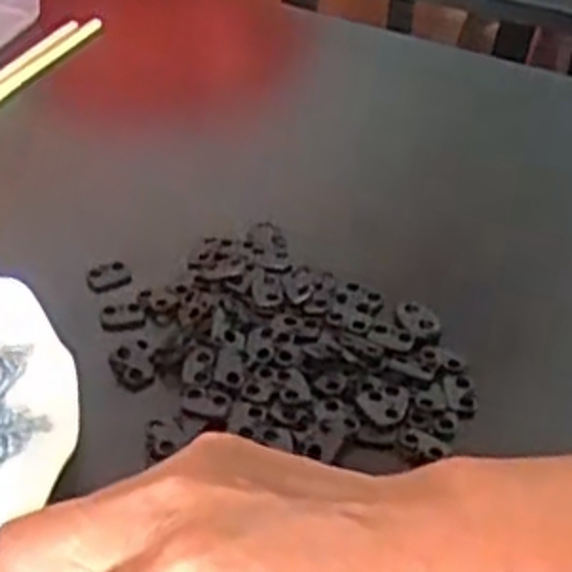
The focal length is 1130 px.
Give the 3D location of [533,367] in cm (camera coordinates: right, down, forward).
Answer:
(9.6, 3.2, 45.3)

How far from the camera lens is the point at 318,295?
471mm

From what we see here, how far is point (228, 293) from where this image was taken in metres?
0.470

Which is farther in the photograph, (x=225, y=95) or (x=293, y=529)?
(x=225, y=95)

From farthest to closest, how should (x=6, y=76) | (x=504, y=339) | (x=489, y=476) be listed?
(x=6, y=76)
(x=504, y=339)
(x=489, y=476)

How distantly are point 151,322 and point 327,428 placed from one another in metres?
0.091

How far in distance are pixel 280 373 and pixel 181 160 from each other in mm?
197

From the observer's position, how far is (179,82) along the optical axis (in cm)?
65.6

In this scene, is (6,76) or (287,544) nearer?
(287,544)

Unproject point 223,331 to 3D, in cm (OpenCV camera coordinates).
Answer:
(-2.5, 1.8, 45.2)

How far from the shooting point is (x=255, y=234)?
50.3 centimetres

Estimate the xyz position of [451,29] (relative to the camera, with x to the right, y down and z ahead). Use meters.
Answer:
(0.104, -0.163, 0.724)

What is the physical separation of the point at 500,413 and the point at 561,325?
0.045 m

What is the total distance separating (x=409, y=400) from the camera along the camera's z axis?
0.429 metres

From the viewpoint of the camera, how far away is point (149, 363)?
17.29 inches

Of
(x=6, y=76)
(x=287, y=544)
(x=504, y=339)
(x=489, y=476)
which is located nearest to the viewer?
(x=287, y=544)

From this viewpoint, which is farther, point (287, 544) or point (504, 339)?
point (504, 339)

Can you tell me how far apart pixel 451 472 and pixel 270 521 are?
65 mm

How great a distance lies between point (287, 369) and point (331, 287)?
55mm

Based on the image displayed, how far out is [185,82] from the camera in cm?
66.0

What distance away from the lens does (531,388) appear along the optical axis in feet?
1.499

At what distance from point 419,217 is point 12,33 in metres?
0.279

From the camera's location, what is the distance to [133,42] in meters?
0.656
